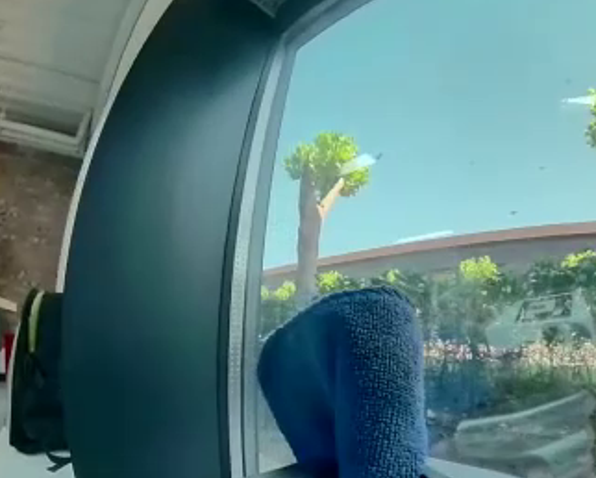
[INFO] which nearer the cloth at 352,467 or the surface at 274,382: the cloth at 352,467
